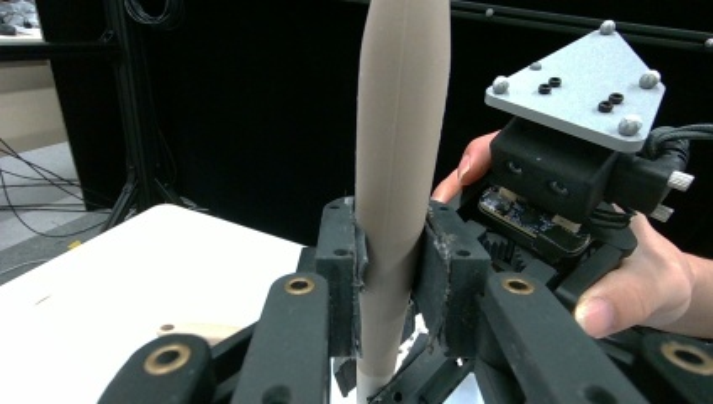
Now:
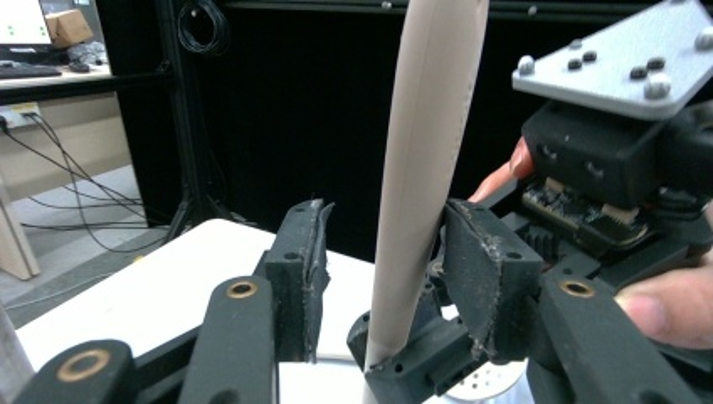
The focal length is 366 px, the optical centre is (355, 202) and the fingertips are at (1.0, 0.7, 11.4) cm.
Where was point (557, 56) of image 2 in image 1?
[520, 75]
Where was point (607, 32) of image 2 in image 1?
[560, 56]
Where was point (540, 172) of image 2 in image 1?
[493, 181]
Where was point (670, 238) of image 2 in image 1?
[606, 244]
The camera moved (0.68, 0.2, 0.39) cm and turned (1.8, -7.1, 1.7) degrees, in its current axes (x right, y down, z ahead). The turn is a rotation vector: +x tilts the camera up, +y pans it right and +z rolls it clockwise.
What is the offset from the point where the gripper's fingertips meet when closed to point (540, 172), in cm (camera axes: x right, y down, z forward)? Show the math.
Same point in image 1: (493, 181)
Lens distortion: small, but the parallax is too slight for a reliable depth
Estimated depth ≈ 15.6 cm
Right of the camera = (x - centre x) × depth / focal length = (540 - 355) × 15.6 / 366 = 7.9 cm
Down from the camera = (y - centre y) × depth / focal length = (172 - 202) × 15.6 / 366 = -1.3 cm
Offset = (right, down, depth) - fingertips = (7.9, -1.3, 15.6) - (1.0, 0.7, 11.4) = (6.9, -2.0, 4.2) cm
Between the fingers? no
